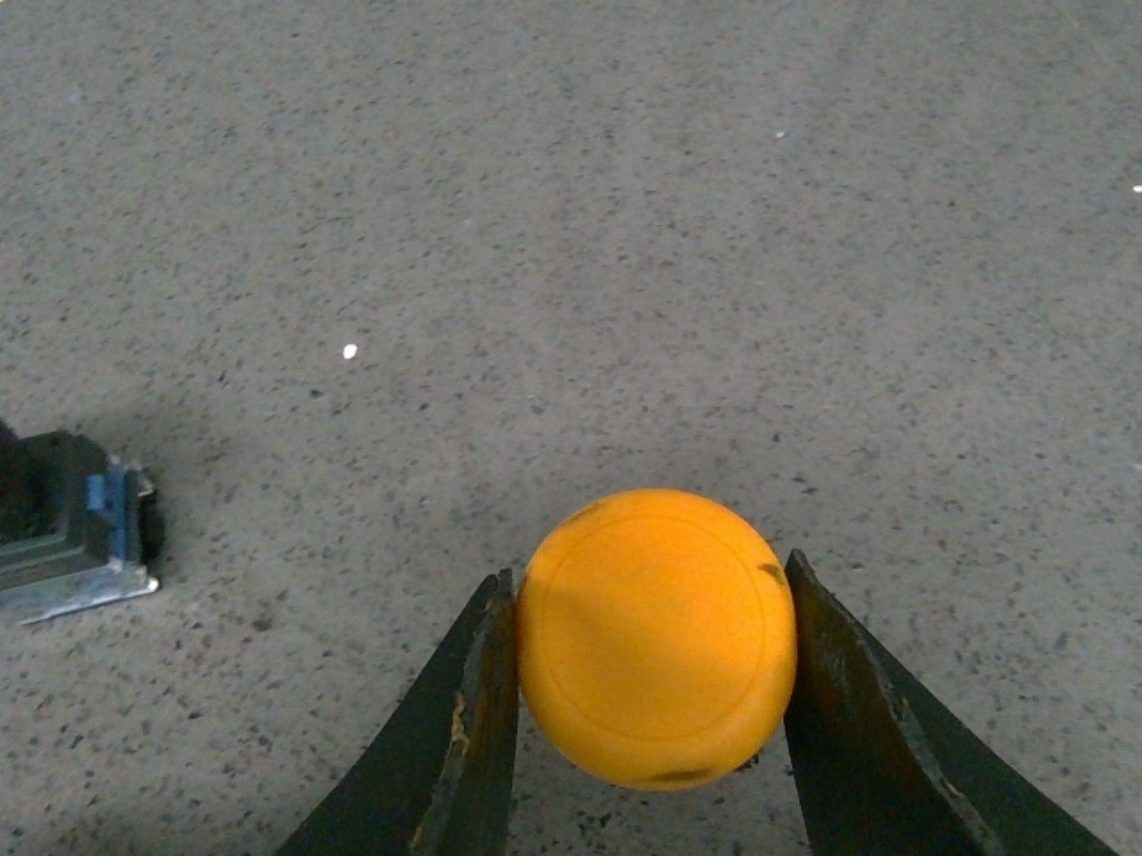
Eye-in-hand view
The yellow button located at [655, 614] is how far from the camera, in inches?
Around 3.4 in

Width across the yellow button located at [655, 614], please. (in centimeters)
Around 3.3 cm

